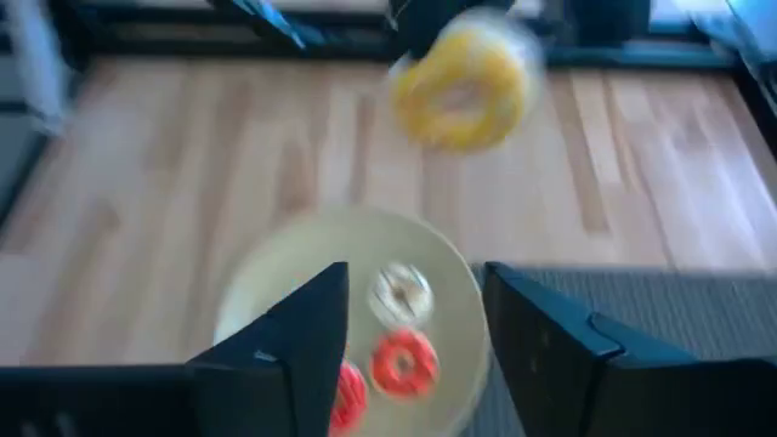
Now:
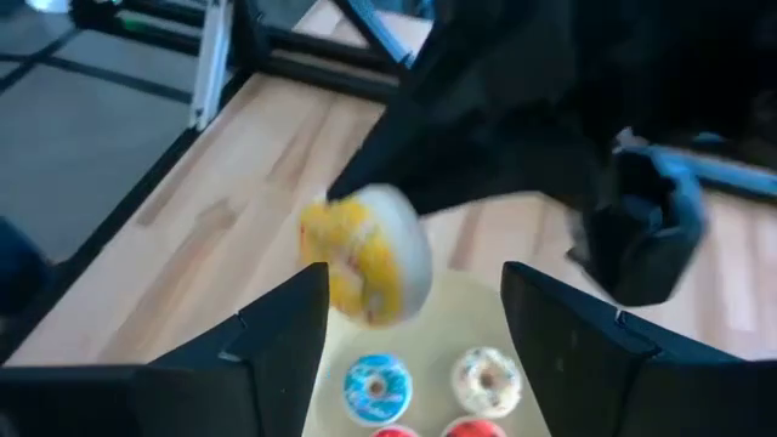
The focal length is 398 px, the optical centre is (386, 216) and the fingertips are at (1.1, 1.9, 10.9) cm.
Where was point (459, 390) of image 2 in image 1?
[376, 308]
